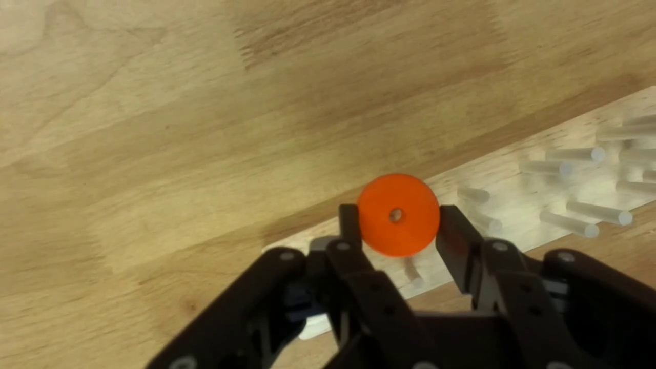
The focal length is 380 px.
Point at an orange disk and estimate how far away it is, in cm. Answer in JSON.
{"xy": [407, 226], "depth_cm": 15.9}
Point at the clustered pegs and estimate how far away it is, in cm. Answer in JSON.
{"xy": [599, 211], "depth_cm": 18.2}
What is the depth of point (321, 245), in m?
0.143
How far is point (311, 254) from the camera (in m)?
0.129
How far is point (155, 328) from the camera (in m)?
0.209
